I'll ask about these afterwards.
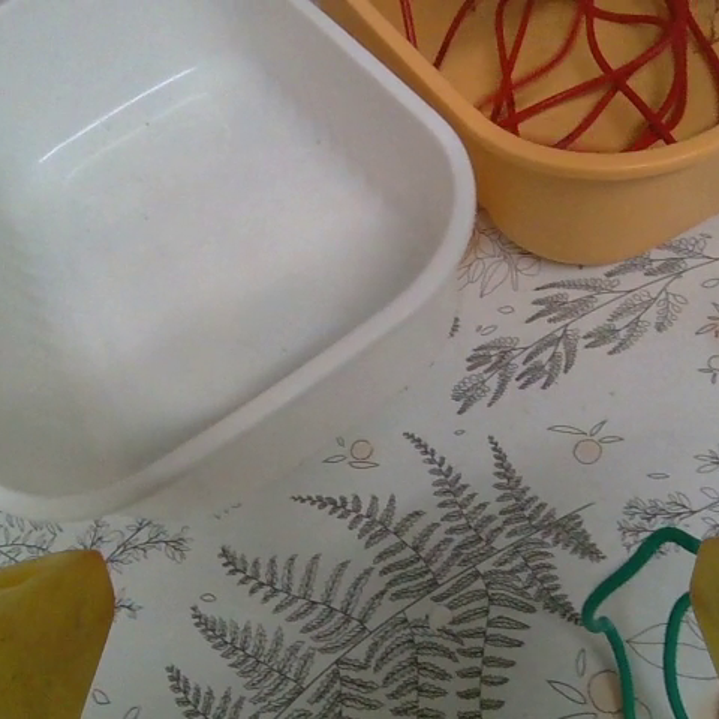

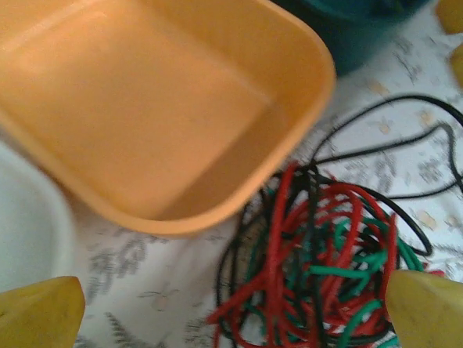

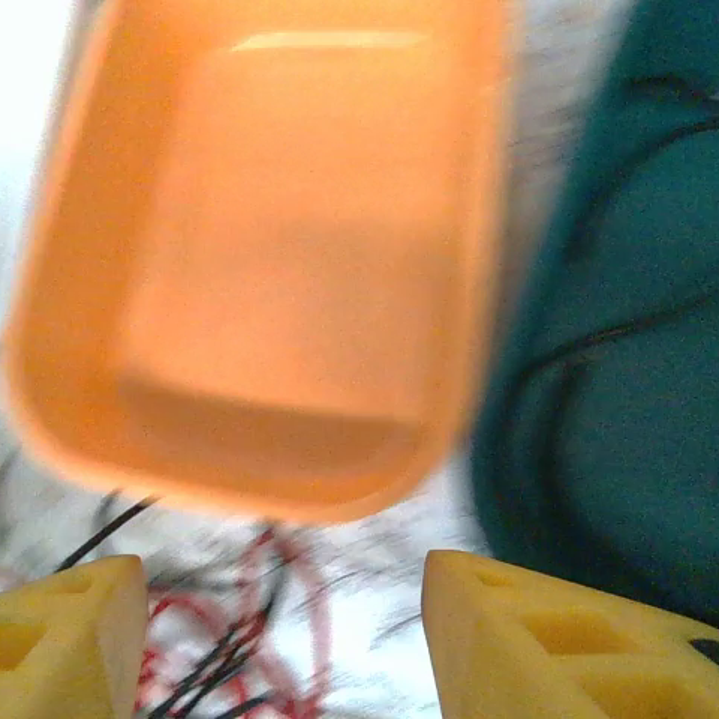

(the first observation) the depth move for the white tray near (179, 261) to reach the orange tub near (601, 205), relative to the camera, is closer
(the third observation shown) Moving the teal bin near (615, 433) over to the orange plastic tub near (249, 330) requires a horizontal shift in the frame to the left.
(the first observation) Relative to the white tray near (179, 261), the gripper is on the right.
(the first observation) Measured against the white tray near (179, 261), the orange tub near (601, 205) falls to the right in the image.
